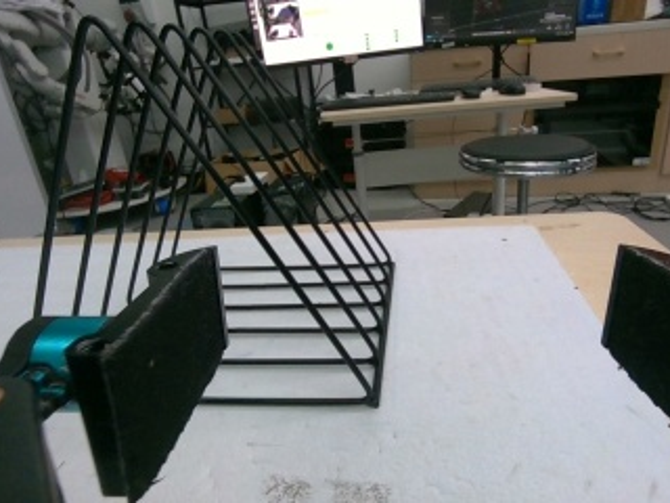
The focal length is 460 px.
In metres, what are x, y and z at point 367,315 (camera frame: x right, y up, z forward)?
(0.022, -0.042, 0.301)

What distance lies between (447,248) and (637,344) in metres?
0.299

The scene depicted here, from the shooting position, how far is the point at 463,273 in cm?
33.8

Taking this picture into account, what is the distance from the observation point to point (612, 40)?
204.8 centimetres

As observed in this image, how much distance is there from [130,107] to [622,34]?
106.16 inches

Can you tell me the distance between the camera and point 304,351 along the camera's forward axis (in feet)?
0.887

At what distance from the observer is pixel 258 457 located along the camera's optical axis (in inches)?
7.91

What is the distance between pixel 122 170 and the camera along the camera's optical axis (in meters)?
2.945

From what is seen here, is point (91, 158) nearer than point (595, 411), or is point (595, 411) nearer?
point (595, 411)

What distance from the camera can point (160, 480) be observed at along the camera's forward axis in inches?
7.71

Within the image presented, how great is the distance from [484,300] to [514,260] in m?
0.069

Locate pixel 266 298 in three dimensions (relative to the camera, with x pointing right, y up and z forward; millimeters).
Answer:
(-49, -34, 338)

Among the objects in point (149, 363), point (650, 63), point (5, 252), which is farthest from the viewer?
point (650, 63)

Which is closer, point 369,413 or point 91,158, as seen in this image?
point 369,413

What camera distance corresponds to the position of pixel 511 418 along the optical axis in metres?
0.202

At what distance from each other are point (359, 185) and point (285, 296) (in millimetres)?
1588

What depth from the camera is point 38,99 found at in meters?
2.475

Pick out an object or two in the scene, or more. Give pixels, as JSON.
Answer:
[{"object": "rack", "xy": [237, 231]}]
